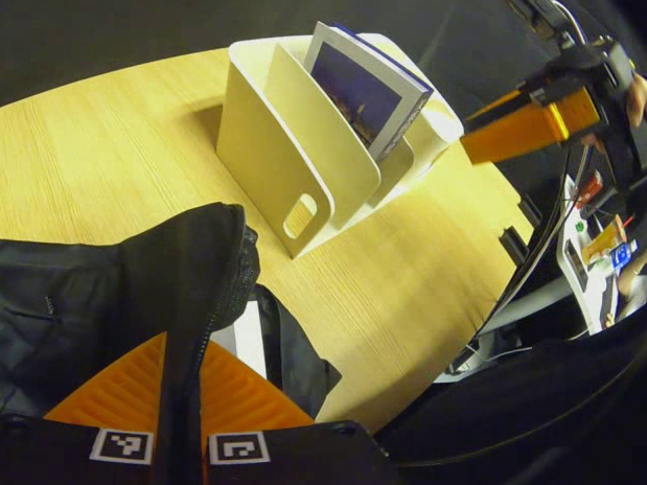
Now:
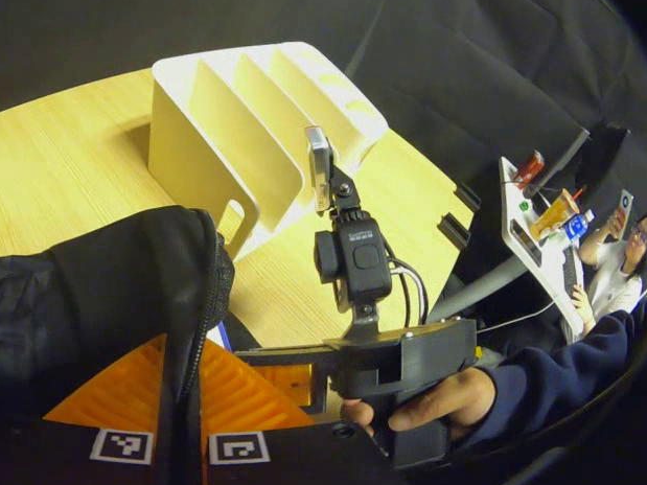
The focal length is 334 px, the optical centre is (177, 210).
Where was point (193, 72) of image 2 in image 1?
[270, 56]
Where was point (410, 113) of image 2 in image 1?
[480, 117]
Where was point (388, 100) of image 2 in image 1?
[459, 102]
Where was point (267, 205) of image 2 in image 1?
[338, 200]
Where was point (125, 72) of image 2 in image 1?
[196, 52]
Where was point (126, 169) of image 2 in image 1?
[194, 151]
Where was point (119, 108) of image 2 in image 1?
[189, 87]
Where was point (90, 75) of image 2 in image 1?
[160, 53]
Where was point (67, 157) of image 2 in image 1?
[134, 135]
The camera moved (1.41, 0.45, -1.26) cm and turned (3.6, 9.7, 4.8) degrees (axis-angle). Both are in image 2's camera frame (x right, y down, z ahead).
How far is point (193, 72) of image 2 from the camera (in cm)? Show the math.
Same point in image 1: (270, 56)
Lens distortion: too large to triangulate
Estimated depth ≈ 44.0 cm
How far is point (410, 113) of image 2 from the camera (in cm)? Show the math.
Same point in image 1: (480, 117)
Lens distortion: too large to triangulate
Estimated depth ≈ 100.1 cm
